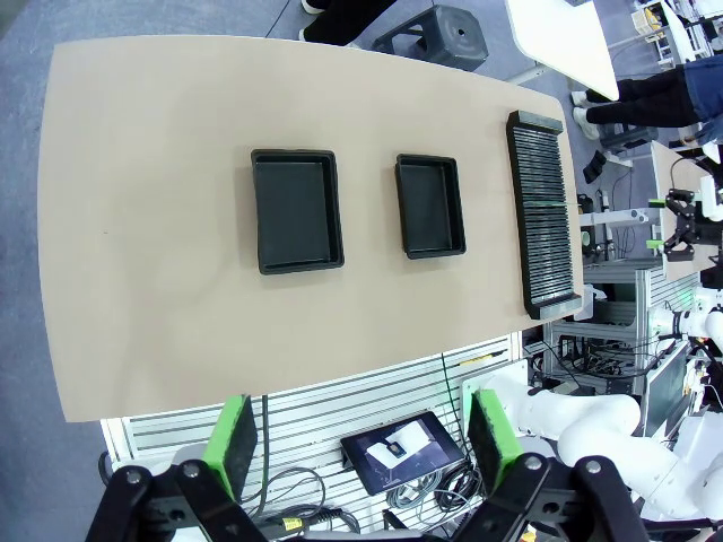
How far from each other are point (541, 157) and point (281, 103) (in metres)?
0.631

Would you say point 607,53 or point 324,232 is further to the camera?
point 607,53

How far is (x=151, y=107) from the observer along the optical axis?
1.737ft

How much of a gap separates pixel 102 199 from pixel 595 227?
2857 millimetres

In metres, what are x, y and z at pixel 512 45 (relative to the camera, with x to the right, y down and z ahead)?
(0.938, -1.438, 2.140)

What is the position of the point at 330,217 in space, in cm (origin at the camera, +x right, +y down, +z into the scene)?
(-5.0, -9.6, 65.6)

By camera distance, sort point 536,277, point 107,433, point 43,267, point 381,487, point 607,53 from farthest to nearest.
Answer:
1. point 607,53
2. point 536,277
3. point 381,487
4. point 107,433
5. point 43,267

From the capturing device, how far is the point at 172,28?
126.7 cm

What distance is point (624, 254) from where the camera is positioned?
2.725 metres

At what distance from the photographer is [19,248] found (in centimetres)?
105.5

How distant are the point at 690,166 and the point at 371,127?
195.4 centimetres

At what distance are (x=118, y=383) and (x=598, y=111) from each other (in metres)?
2.985

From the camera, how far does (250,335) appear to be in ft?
2.007

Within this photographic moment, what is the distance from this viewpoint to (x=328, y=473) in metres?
0.826

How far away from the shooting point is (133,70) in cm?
51.0

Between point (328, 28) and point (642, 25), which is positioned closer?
point (328, 28)

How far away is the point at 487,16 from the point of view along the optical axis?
6.702 feet

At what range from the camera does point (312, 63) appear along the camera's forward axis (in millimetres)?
649

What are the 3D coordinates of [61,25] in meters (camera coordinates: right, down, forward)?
(-1.161, -0.974, 1.041)

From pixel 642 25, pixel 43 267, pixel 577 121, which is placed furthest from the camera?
pixel 642 25

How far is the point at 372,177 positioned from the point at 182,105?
346 millimetres

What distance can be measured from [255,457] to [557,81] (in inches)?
113.82

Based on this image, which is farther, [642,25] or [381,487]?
[642,25]
